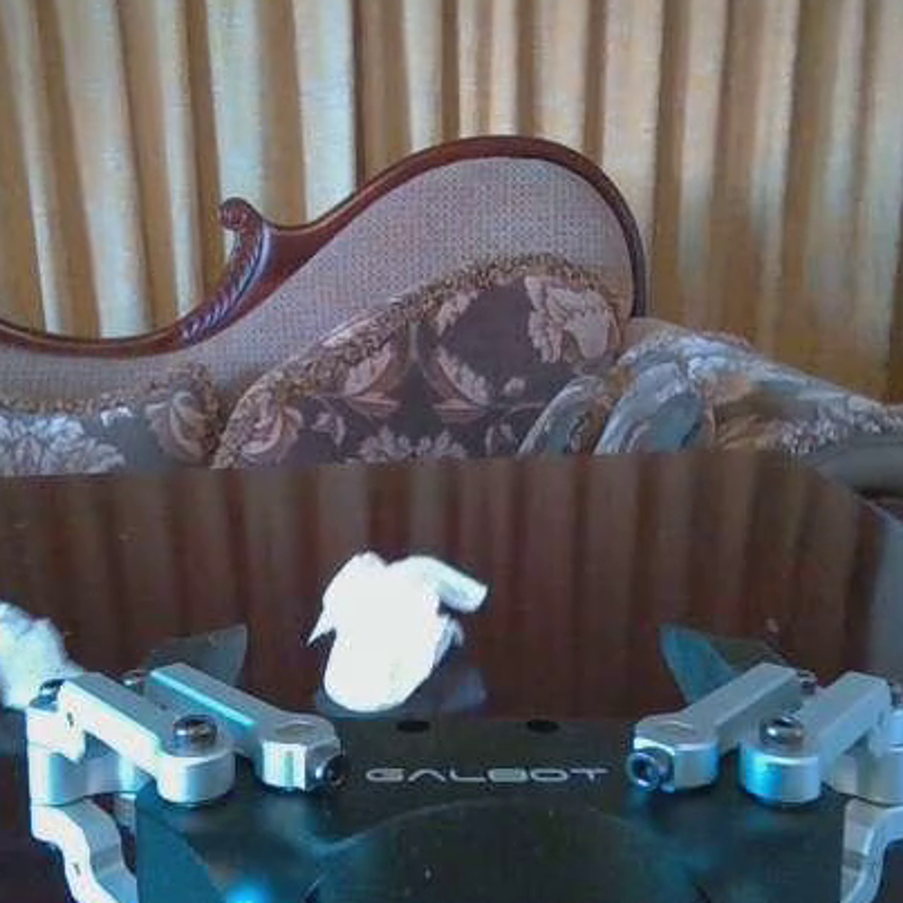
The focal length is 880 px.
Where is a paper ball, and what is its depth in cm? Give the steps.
Position in the image: (384, 624)
Endpoints: (323, 597), (441, 662)
Size in the image = sqrt((441 - 323)**2 + (662 - 597)**2) = 135 px
True size ~ 5.7 cm
Depth = focal length * true size / size in the image = 880 * 5.7 / 135 = 37.2 cm
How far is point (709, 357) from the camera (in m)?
1.412
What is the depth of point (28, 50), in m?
2.062
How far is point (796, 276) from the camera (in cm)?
238.0
